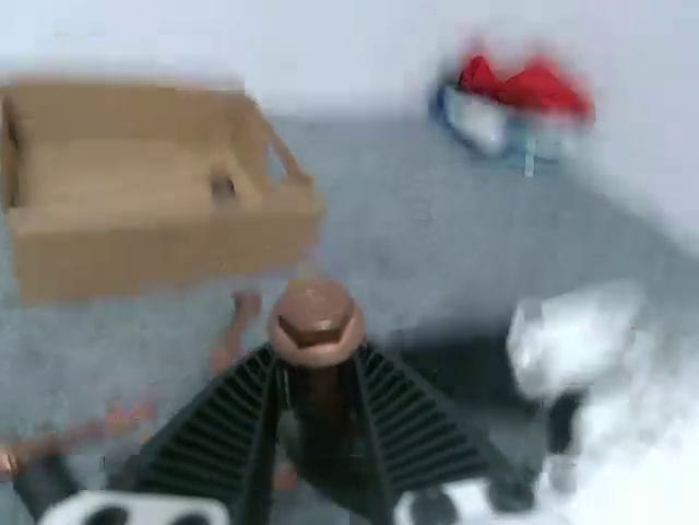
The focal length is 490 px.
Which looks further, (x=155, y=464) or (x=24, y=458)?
(x=24, y=458)

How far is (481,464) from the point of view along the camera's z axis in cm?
8.2

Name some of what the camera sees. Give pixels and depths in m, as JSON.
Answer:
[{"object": "copper bolt", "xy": [317, 324], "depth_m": 0.101}]

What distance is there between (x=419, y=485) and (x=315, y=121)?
0.55 m

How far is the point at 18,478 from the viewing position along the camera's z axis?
0.698 ft

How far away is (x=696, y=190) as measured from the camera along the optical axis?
0.59m

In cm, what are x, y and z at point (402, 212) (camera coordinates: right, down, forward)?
(5.5, -5.0, 49.2)

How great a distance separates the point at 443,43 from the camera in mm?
652

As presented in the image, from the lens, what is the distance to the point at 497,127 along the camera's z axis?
625 millimetres

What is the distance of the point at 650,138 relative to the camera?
61.7 cm

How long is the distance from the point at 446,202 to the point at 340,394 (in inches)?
17.36

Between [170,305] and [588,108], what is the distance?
597 millimetres

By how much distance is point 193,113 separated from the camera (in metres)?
0.45

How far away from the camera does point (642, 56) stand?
0.60m

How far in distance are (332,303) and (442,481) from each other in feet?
0.13

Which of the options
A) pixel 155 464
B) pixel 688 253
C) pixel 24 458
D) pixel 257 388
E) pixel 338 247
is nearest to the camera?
pixel 155 464

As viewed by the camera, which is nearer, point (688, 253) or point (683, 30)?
point (683, 30)

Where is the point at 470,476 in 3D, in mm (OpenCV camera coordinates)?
(20, 34, 80)
